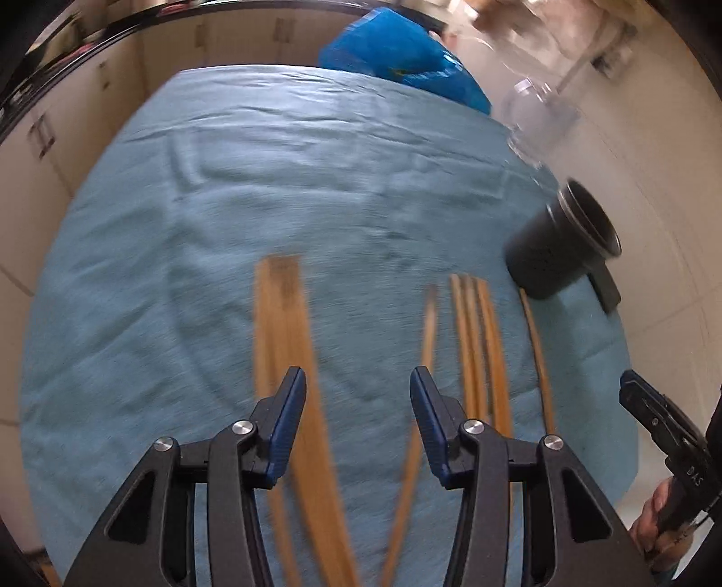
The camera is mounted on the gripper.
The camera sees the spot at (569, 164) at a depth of 44.9cm.
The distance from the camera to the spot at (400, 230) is 22.0cm.
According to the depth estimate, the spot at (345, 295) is 18.3cm from the camera.
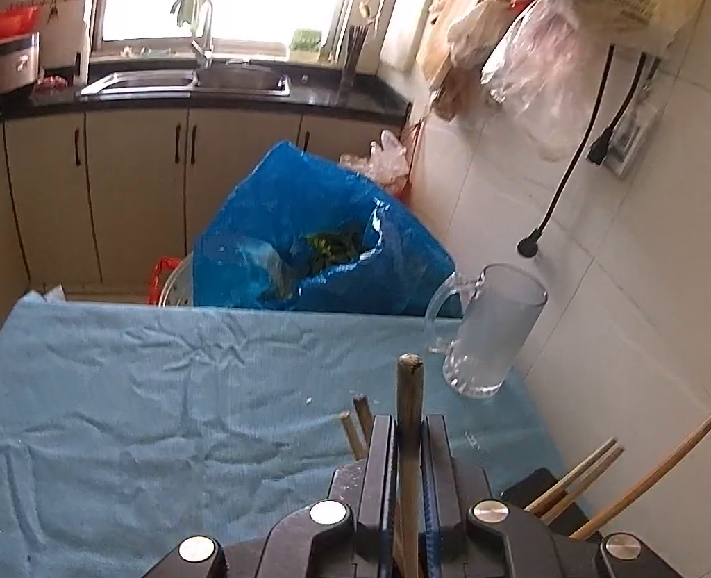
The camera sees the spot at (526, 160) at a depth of 71.6cm.
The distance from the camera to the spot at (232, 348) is 49.0cm.
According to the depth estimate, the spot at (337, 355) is 51.6cm from the camera.
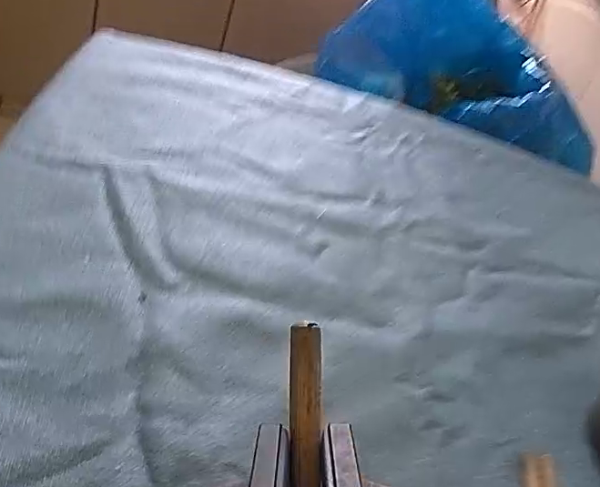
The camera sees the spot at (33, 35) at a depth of 140.8cm.
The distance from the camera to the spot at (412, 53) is 80.5cm.
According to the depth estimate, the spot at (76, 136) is 39.2cm from the camera.
